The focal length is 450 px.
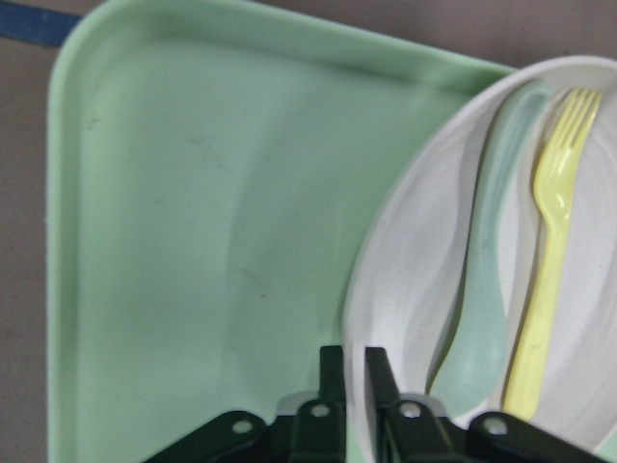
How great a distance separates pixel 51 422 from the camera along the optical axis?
15.6 cm

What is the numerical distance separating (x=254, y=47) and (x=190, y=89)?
0.088 feet

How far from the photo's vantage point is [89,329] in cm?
15.5

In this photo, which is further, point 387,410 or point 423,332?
point 423,332

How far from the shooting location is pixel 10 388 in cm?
14.7

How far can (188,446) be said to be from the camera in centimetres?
9.5

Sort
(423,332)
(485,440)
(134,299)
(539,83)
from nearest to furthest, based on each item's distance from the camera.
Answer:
(485,440), (134,299), (539,83), (423,332)

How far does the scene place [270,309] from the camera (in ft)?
0.596

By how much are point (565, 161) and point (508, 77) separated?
49 millimetres

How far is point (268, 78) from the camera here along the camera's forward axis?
16.1 cm

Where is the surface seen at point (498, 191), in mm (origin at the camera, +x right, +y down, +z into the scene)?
(77, -17, 190)

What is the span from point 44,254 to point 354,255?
0.373ft

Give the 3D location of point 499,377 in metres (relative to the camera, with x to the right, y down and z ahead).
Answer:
(0.087, 0.070, 0.215)

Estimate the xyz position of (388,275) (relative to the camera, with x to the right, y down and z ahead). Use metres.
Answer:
(0.030, 0.019, 0.190)

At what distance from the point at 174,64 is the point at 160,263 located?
68 millimetres

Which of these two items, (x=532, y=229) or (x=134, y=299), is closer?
(x=134, y=299)

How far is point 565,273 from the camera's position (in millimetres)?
238

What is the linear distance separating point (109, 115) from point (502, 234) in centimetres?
16.6

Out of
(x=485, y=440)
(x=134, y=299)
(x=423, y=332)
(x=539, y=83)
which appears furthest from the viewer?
(x=423, y=332)

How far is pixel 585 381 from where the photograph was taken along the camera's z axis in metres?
0.249

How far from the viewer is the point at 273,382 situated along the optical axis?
189 millimetres

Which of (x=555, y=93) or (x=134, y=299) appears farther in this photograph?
(x=555, y=93)

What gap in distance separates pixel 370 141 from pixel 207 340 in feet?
0.334
